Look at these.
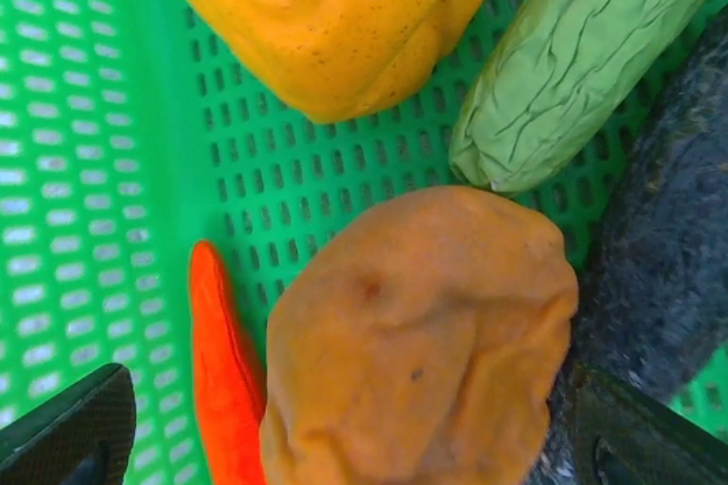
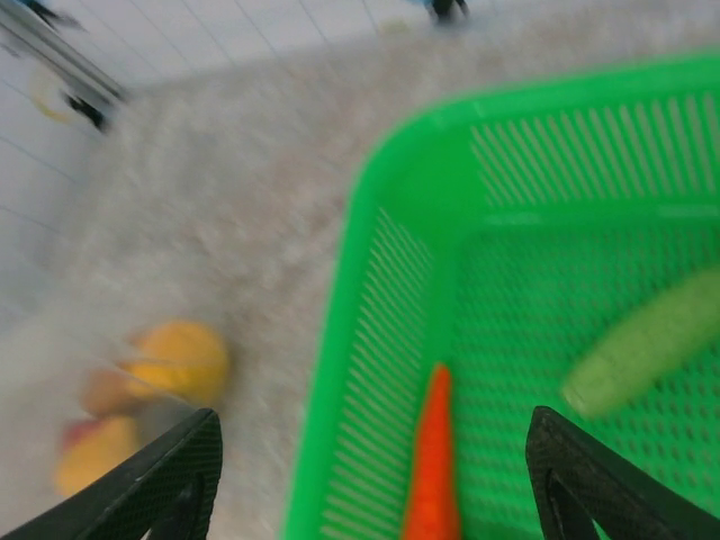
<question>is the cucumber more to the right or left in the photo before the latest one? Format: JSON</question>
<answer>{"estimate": "right"}</answer>
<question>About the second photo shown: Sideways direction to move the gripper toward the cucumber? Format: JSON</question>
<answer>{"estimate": "right"}</answer>
